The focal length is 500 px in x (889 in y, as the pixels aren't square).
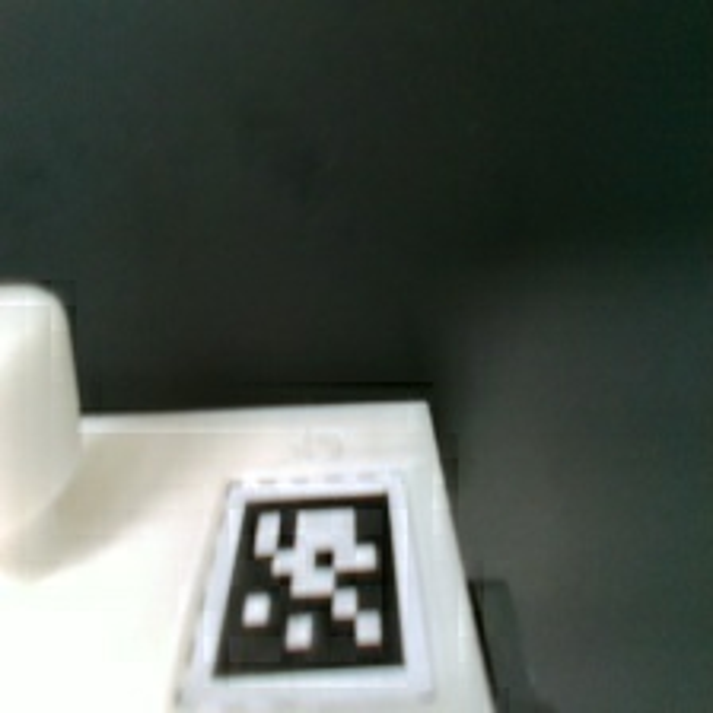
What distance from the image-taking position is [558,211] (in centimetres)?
9.4

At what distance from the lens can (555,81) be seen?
9.0 centimetres

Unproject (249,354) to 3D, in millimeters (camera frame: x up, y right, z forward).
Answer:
(0, -21, 96)

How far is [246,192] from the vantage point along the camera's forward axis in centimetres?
9.0

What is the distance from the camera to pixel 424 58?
88mm

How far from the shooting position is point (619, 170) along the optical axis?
94 millimetres

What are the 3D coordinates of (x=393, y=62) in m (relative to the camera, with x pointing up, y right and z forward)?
(0.028, 0.005, 0.087)

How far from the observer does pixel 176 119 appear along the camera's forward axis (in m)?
0.087

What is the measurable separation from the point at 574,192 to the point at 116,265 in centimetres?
8.4

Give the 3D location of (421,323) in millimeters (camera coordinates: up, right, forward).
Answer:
(3, 12, 97)

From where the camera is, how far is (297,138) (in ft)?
0.291

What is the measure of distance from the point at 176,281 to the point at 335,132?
0.033m

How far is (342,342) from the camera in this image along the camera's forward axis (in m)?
0.097

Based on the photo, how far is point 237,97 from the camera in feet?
0.285

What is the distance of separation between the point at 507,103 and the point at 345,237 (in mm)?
32

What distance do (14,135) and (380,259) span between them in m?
0.064

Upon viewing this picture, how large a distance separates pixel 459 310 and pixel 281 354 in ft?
0.114
